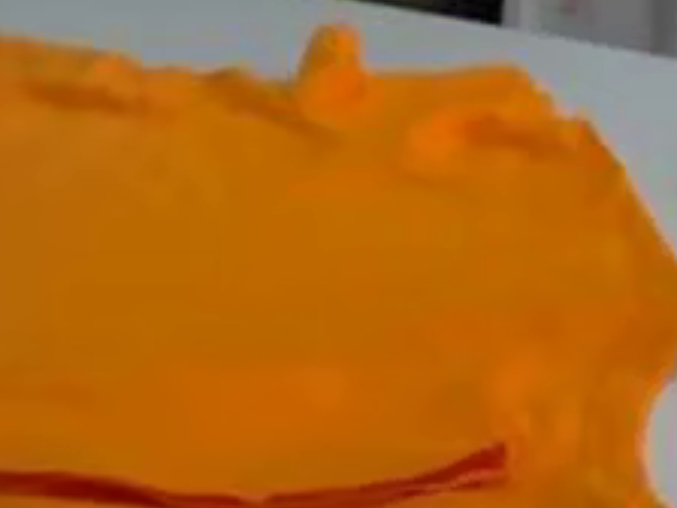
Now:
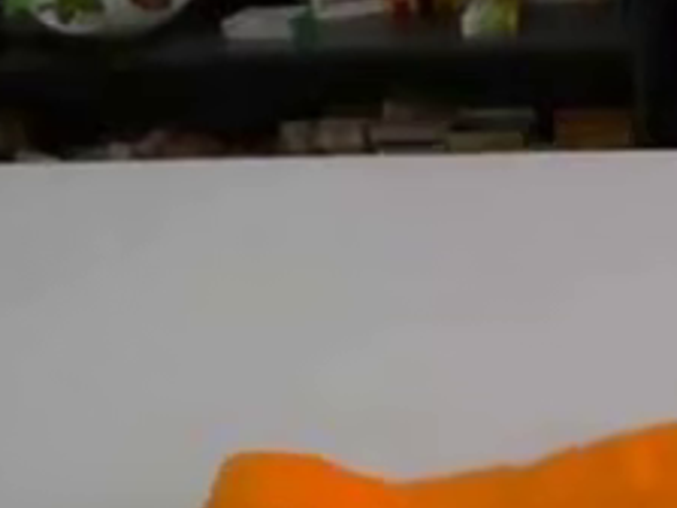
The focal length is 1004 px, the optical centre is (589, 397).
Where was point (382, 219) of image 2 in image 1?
[286, 13]
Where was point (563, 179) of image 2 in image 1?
[410, 20]
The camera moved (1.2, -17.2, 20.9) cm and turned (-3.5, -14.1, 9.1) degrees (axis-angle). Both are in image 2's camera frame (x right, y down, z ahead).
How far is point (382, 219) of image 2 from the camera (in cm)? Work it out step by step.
In image 1: (286, 13)
Lens distortion: small
Without the rotation = (286, 13) rotated by (3.5, 14.1, -9.1) degrees = (478, -5)
Shift in y = -5 - 219 = -224 px
Pixels from centre = -5 - 397 = -402 px
Depth = (focal length * move down - pixels from centre * move ahead) / shift = (1004 * (-17.2) - (-402) * 20.9) / (-224) = (-17268.8 - (-8401.8)) / (-224) = -8867 / (-224) = 39.6 cm
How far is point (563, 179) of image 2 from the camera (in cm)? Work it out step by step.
In image 1: (410, 20)
Lens distortion: small
Without the rotation = (410, 20) rotated by (3.5, 14.1, -9.1) degrees = (594, -29)
Shift in y = -29 - 179 = -208 px
Pixels from centre = -29 - 397 = -426 px
Depth = (focal length * move down - pixels from centre * move ahead) / shift = (1004 * (-17.2) - (-426) * 20.9) / (-208) = (-17268.8 - (-8903.4)) / (-208) = -8365.4 / (-208) = 40.2 cm
